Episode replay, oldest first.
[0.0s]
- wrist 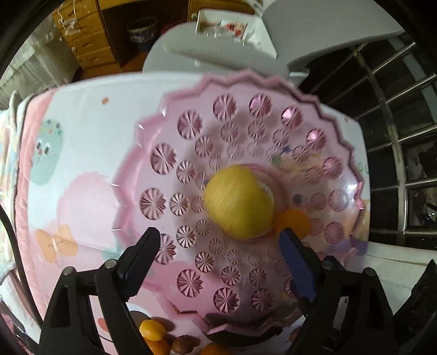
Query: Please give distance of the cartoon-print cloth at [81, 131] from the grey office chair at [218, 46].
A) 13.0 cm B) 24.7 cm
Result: B
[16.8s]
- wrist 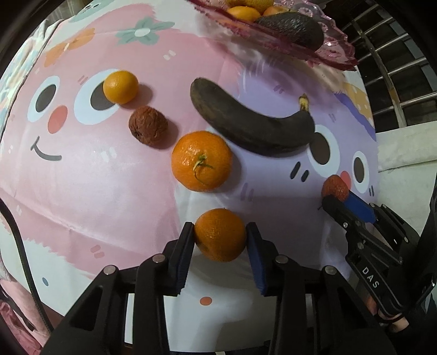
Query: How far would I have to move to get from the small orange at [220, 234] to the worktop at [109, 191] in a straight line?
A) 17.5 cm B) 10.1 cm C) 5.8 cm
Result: B
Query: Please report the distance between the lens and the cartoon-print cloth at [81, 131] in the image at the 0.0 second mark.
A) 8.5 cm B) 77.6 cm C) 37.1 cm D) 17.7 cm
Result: D
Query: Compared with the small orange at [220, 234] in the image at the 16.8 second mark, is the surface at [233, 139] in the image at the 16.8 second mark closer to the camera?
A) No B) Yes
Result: A
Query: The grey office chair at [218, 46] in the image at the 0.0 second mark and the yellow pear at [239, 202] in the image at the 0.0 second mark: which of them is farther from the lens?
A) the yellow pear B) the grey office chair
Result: B
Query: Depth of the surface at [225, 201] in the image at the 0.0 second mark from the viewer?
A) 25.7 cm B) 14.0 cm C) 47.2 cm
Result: B
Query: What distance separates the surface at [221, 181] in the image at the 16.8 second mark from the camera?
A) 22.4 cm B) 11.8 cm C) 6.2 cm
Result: B
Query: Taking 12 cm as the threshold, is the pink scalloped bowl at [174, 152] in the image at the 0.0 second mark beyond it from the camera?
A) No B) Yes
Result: B
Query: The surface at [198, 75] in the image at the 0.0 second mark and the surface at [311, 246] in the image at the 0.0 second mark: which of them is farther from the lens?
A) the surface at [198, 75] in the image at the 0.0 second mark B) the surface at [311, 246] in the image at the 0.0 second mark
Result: A
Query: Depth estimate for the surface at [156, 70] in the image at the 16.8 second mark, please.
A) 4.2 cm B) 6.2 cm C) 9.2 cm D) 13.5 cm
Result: D
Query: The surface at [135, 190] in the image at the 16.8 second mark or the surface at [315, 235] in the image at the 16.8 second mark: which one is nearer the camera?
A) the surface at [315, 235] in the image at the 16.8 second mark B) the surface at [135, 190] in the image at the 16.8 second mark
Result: B
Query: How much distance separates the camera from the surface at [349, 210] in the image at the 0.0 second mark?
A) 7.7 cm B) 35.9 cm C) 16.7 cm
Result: C
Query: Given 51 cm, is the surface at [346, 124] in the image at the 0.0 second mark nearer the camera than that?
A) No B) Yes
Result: B
